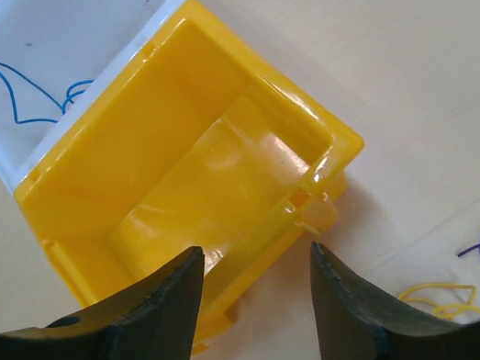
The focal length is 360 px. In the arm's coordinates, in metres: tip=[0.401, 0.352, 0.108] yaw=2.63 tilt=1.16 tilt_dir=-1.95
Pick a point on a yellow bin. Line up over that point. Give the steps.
Yellow bin: at (203, 150)
Where the gripper would land: (258, 253)
Offset right in the image ≈ -0.061 m
Offset up in the image ≈ 0.083 m
Image right, in the arm's axes = (cos(yaw), sin(yaw)) = (cos(2.63), sin(2.63)) = (-0.872, 0.490)
Image up, in the arm's axes = (-sin(yaw), cos(yaw)) = (-0.490, -0.872)
Move = offset right · image right + offset up · image up = -0.061 · (-0.872, 0.490) + 0.083 · (-0.490, -0.872) = (0.013, -0.102) m
Goal = tip + move = (0.401, 0.352) + (0.013, -0.102) = (0.414, 0.250) m
Length of the move = √(0.013² + (-0.102)²) = 0.103 m
Lined up to begin with (within 0.02 m)? 0.103 ≥ 0.02, so no
